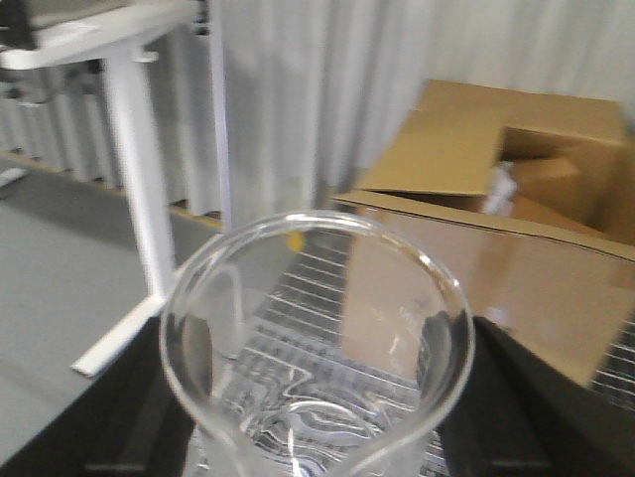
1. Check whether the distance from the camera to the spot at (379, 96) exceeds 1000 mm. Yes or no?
yes
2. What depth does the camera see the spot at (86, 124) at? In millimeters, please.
About 1887 mm.
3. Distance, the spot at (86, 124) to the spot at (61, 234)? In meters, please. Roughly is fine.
Estimated: 0.43 m.
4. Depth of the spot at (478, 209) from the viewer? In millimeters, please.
That's 817 mm.
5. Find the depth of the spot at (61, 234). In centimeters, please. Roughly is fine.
Close to 178 cm.
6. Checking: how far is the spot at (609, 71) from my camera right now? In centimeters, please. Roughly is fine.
119 cm or so.
